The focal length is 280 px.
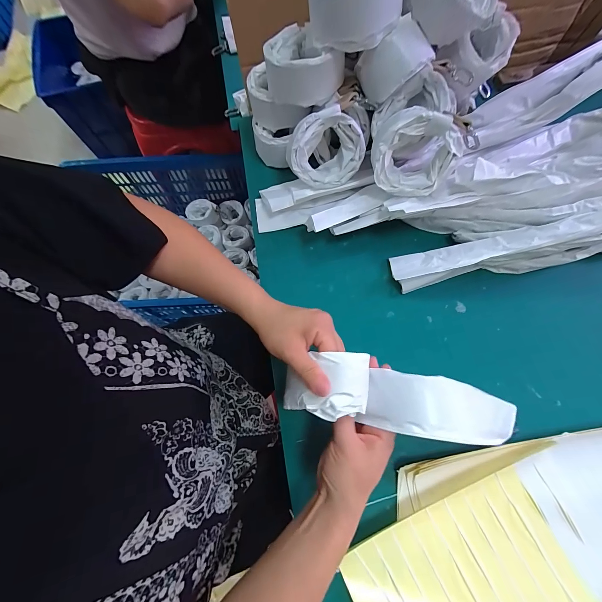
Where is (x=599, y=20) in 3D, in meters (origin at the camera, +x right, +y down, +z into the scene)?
(0.491, -0.461, 0.464)

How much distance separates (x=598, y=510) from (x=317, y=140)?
552 millimetres

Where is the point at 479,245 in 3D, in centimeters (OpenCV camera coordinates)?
(24.3, -7.6, 38.3)

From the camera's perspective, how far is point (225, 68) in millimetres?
633

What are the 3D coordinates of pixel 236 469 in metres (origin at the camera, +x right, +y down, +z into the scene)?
(-0.090, 0.234, 0.392)

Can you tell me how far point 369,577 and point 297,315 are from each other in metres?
0.284

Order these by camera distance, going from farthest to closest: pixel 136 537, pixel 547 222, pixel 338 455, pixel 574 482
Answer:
pixel 547 222, pixel 574 482, pixel 338 455, pixel 136 537

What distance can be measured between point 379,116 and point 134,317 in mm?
390

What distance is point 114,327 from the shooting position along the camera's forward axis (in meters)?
0.219

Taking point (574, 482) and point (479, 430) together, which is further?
point (574, 482)

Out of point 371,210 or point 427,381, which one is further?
point 371,210

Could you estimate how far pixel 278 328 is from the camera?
0.963 feet

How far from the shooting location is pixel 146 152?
37.52 inches

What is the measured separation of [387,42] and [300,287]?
0.307m

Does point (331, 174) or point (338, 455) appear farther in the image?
point (331, 174)

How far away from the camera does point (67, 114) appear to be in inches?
44.93

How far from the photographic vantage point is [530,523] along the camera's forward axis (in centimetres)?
31.5

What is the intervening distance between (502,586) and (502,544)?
0.036 m

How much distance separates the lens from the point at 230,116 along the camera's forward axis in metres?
0.514

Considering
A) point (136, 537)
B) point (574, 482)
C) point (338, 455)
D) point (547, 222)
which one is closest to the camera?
point (136, 537)

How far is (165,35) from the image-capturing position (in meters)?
0.629

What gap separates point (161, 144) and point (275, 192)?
2.392 ft

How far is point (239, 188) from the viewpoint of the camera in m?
1.009
